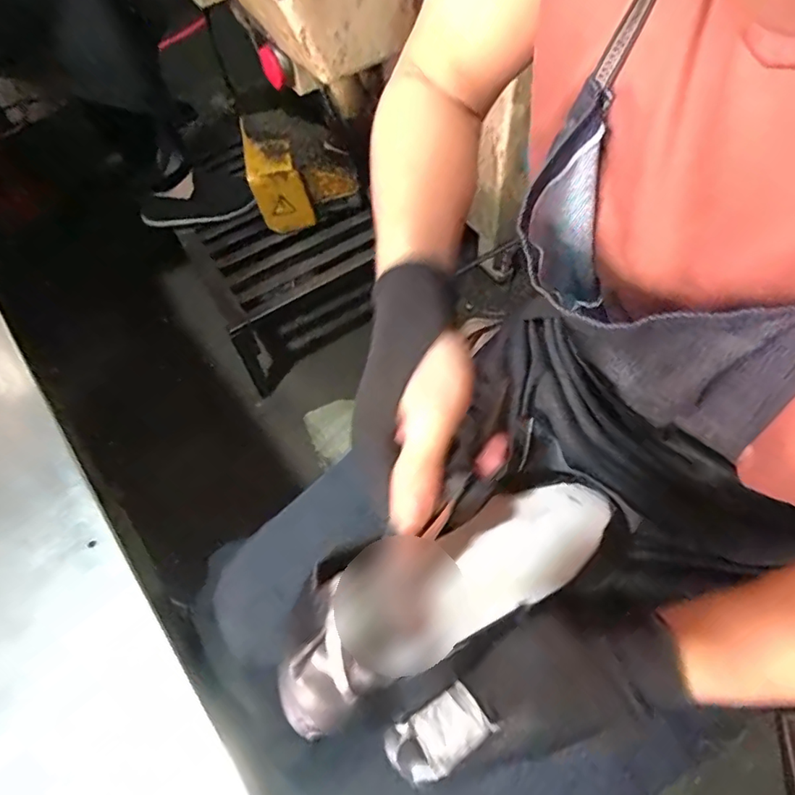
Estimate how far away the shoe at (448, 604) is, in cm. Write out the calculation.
Edge pixels: (279, 699), (602, 494)
Actual size parallel to the image plane ≈ 22.8 cm
Apparent size = √((602 − 279)² + (699 − 494)²) = 383 px
Focal length ≈ 540 px
Depth = focal length × actual size ÷ apparent size = 540 × 22.8 ÷ 383 = 32.1 cm
